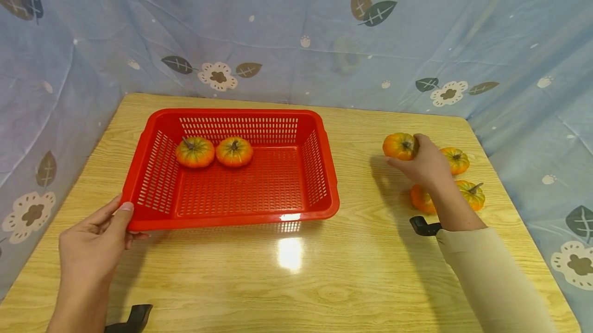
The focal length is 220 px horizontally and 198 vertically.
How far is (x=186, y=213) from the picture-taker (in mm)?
434

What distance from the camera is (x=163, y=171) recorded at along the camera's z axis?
420mm

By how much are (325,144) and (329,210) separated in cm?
14.9

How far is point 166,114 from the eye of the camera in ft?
1.412

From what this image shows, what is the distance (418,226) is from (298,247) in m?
0.230

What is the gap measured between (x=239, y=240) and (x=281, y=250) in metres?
0.084

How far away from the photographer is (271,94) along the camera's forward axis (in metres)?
0.595

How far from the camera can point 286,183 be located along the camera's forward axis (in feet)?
1.608

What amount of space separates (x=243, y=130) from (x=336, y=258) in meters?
0.372

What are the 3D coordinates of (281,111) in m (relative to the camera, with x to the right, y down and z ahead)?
(-0.030, -0.130, 0.456)

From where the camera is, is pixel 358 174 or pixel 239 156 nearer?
pixel 239 156

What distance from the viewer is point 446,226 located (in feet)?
1.142

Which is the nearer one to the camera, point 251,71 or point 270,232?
point 270,232

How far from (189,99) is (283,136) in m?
0.293

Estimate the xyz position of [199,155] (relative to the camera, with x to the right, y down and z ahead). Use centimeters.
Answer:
(-19.9, -2.6, 44.8)

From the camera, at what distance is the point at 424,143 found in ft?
1.367

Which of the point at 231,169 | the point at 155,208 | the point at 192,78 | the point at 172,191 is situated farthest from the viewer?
the point at 192,78

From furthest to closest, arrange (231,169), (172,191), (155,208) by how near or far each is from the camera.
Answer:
(231,169)
(172,191)
(155,208)

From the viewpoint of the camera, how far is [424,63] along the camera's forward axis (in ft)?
1.677

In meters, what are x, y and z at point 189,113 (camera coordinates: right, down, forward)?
(-0.218, -0.122, 0.443)

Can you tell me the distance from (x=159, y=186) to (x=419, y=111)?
28.13 inches

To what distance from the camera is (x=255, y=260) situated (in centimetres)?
40.4

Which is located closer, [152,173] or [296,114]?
[152,173]
